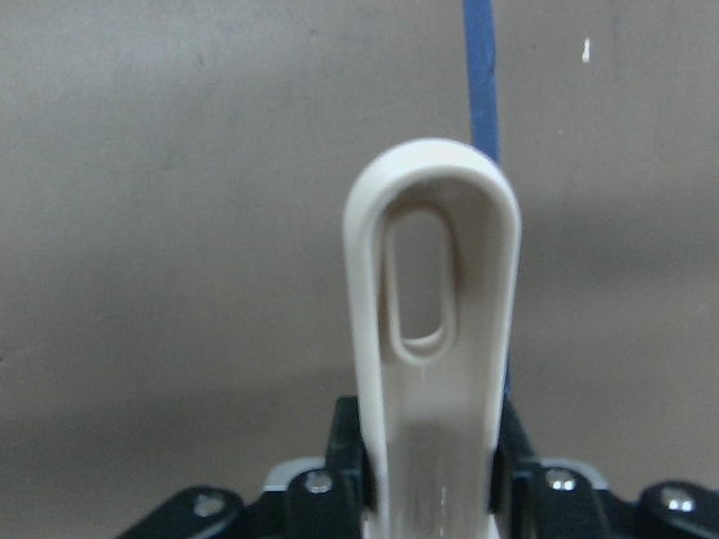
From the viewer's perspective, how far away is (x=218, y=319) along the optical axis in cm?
23.4

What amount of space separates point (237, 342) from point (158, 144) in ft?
0.26

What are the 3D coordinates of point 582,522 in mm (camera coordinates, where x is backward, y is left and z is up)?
(-90, -34, -38)

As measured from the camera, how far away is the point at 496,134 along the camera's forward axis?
222mm

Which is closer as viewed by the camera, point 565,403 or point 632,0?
point 632,0

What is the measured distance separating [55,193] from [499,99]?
6.46 inches

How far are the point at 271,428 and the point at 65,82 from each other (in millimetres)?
148

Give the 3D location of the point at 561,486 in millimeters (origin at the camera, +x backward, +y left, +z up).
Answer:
(-105, -36, -38)

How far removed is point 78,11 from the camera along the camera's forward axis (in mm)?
210

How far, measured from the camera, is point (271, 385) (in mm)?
240

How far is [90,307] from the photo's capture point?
23.1 cm

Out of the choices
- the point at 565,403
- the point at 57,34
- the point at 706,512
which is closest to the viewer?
the point at 706,512

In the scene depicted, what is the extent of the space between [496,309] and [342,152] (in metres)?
0.10

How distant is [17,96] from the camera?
0.705 ft

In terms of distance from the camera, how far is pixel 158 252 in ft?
0.75

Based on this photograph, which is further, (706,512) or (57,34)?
(57,34)

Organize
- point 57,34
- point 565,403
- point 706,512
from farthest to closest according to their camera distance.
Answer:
point 565,403 > point 57,34 > point 706,512

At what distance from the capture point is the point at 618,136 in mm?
223

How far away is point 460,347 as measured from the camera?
0.460 feet

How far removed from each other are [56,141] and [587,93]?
19.1 centimetres

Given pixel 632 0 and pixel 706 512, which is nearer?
pixel 706 512

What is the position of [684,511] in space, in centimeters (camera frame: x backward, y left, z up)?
(-9.6, -5.3, -4.0)
